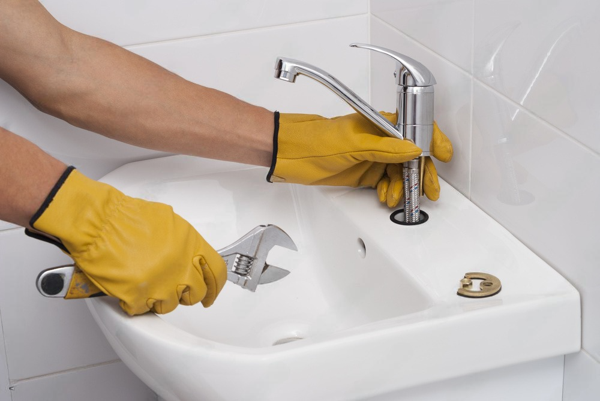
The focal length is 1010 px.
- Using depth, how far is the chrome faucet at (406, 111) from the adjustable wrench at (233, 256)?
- 0.211 m
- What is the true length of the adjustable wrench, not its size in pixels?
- 0.248 m
